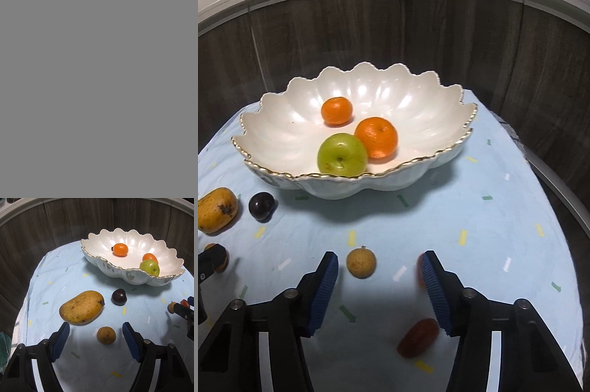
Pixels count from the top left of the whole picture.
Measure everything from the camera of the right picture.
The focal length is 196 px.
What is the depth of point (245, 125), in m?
0.180
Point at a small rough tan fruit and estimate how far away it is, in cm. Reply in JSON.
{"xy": [361, 262], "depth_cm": 13.2}
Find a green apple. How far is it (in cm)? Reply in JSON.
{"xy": [342, 155], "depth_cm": 16.1}
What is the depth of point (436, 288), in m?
0.087
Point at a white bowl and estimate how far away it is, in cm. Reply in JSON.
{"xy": [275, 138], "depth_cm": 22.5}
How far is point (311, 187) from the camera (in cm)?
12.5
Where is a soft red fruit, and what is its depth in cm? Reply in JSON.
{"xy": [418, 338], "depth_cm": 10.2}
